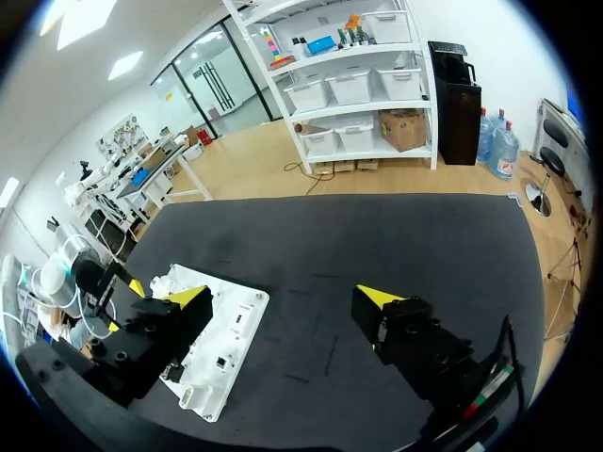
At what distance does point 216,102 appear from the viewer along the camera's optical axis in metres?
2.95

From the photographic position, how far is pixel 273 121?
309.5 cm

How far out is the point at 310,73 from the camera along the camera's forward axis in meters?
1.36

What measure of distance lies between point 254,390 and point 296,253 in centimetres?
23.9

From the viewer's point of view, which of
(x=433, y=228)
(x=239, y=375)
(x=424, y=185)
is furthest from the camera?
(x=424, y=185)

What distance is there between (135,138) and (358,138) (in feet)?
11.51

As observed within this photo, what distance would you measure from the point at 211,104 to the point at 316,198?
3.64m

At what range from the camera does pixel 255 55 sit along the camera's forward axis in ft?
3.38

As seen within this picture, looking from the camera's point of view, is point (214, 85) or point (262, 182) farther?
point (214, 85)

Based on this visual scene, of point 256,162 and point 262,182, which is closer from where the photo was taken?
point 262,182

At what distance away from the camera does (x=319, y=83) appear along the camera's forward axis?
1.12m

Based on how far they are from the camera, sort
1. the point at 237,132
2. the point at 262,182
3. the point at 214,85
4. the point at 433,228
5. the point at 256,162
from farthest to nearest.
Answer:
the point at 237,132 > the point at 214,85 > the point at 256,162 > the point at 262,182 > the point at 433,228

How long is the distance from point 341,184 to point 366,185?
195 mm

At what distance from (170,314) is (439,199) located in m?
0.40

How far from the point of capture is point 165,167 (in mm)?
1447

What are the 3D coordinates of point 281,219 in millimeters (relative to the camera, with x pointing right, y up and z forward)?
(-20, 2, 414)

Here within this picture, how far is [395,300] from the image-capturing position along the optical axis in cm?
8.0

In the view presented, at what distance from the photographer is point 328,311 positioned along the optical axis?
0.839ft

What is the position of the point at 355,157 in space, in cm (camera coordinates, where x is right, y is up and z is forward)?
(50.8, 49.7, 146.1)

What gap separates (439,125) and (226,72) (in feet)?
10.27

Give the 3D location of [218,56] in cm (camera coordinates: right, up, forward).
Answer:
(-119.0, 267.8, 226.3)

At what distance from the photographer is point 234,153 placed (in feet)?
8.87
